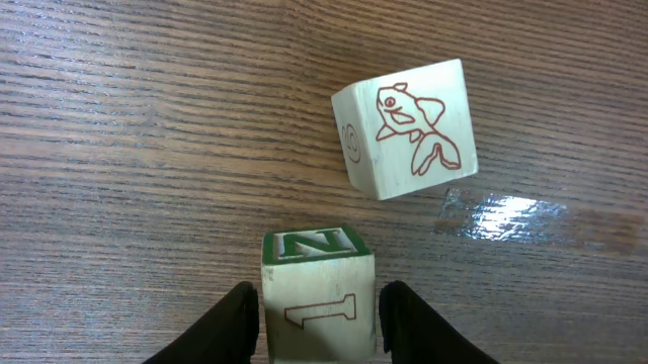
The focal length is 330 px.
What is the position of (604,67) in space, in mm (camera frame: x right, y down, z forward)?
(107, -44, 124)

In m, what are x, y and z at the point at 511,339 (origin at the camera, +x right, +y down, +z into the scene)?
(0.076, 0.064, 0.133)

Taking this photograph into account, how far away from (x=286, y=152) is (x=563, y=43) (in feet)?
0.36

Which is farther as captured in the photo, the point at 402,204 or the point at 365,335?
the point at 402,204

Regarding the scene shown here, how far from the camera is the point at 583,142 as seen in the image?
12.7 cm

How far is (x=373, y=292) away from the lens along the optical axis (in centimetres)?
8.9

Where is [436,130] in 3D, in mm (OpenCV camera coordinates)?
(29, -13, 84)

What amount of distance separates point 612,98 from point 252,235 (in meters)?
0.15

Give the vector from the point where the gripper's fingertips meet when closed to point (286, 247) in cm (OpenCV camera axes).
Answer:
(-1.0, -1.5, 0.0)

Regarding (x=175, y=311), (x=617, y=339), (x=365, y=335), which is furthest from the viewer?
(x=617, y=339)

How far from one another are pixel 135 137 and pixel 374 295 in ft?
0.28

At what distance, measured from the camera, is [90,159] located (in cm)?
10.0

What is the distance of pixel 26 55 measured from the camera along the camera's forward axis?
94mm

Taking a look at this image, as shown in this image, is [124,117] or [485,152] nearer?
[124,117]

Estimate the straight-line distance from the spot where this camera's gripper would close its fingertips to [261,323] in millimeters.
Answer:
33

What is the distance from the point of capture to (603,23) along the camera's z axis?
0.400 feet

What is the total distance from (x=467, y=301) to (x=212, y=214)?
101 millimetres

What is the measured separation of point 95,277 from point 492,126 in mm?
146

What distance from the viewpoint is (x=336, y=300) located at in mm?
87

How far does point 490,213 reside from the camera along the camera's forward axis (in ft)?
0.41

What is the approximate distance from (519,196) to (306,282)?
0.09 metres

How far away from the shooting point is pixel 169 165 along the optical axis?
0.342 feet

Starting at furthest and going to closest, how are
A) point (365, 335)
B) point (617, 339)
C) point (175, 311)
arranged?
point (617, 339) > point (175, 311) > point (365, 335)

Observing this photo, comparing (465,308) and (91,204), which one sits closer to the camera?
(91,204)

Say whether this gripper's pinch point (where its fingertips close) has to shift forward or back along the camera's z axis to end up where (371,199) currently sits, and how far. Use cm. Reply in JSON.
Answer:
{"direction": "forward", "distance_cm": 2.1}

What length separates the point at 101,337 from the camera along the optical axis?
10.8 centimetres

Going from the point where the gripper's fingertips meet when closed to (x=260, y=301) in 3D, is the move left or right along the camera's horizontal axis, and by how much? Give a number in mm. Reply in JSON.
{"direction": "left", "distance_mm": 21}
